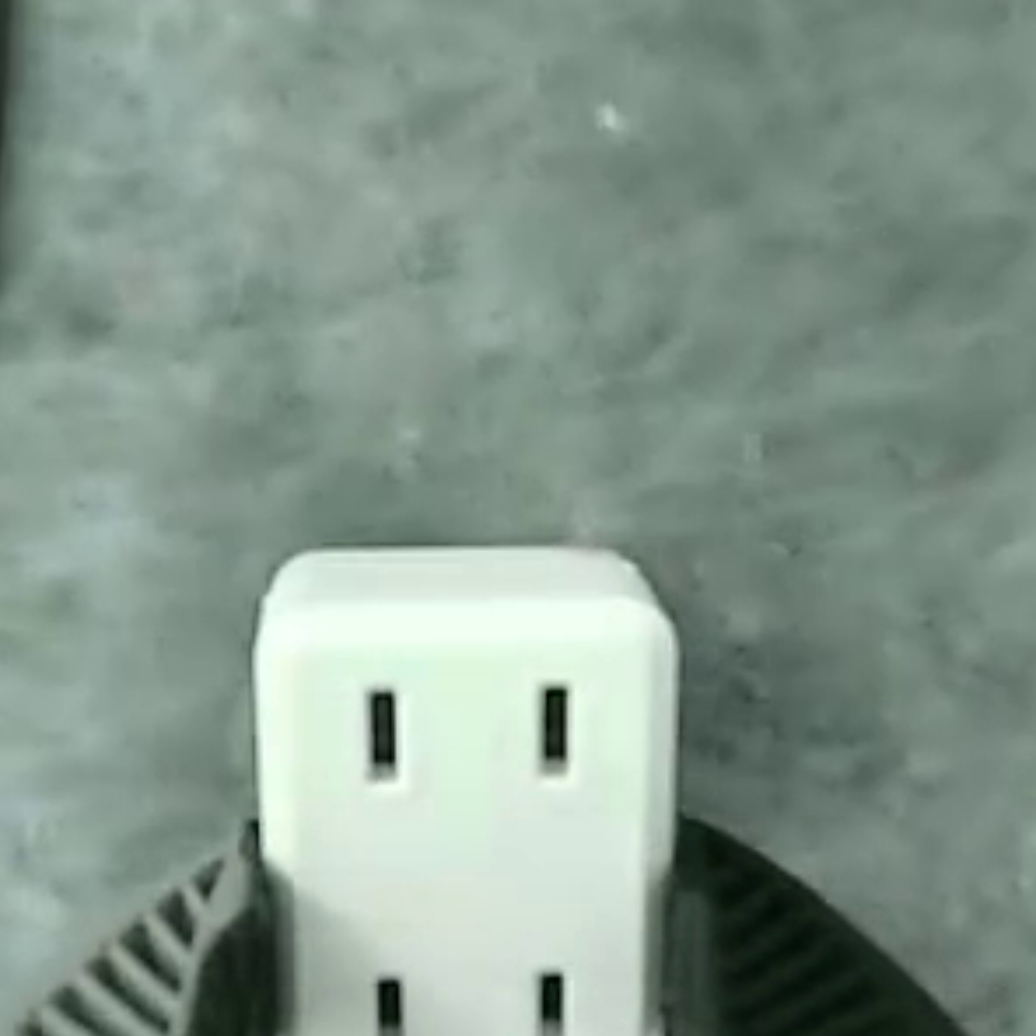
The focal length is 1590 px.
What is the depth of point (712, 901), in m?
0.11
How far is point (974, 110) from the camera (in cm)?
11.2
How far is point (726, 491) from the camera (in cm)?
11.8
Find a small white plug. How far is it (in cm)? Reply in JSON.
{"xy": [463, 701], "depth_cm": 10.3}
